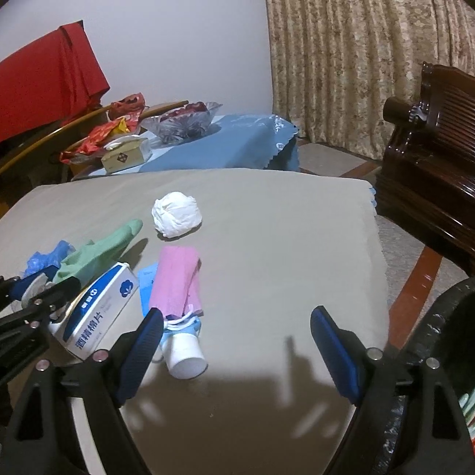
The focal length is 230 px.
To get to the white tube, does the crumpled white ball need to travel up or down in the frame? down
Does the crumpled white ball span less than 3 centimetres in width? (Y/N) N
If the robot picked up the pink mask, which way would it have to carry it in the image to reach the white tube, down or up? down
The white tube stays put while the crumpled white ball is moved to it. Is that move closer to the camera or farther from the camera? closer
